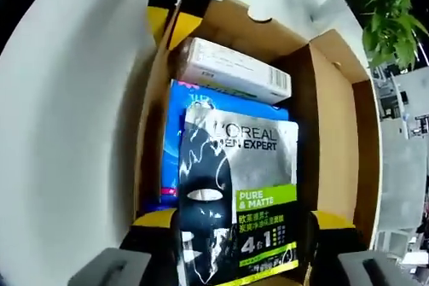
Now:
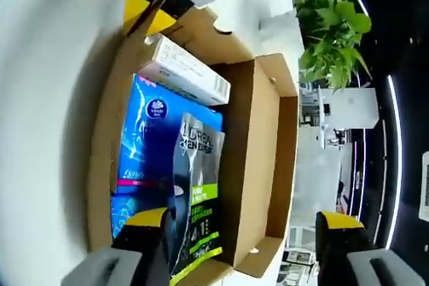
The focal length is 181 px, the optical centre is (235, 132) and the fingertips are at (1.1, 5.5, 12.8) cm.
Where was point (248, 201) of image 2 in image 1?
[327, 205]
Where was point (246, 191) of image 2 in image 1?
[322, 193]
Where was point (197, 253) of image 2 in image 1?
[256, 267]
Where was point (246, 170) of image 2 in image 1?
[321, 167]
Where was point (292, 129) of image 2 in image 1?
[372, 118]
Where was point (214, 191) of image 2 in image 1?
[289, 194]
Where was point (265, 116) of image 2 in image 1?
[337, 105]
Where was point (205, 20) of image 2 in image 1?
[237, 13]
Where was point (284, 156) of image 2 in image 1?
[368, 151]
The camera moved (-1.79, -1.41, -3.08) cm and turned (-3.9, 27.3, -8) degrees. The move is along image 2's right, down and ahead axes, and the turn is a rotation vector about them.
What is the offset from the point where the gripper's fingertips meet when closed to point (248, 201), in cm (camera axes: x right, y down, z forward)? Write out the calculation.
Match in image 1: (327, 205)
Lens distortion: too large to triangulate
Depth by eye ≈ 23.2 cm
Right of the camera ≈ 1.8 cm
Down from the camera ≈ 9.4 cm
From the fingertips = (right, down, depth) − fingertips = (1.8, 9.4, 23.2) − (1.1, 5.5, 12.8) = (0.7, 3.9, 10.4) cm
Is that point where the fingertips would close? no
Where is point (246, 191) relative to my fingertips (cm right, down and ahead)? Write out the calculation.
Match in image 1: (322, 193)
Lens distortion: too large to triangulate
Depth by eye ≈ 22.2 cm
Right of the camera ≈ 1.4 cm
Down from the camera ≈ 7.6 cm
From the fingertips = (right, down, depth) − fingertips = (1.4, 7.6, 22.2) − (1.1, 5.5, 12.8) = (0.3, 2.1, 9.4) cm
Is that point where the fingertips would close? no
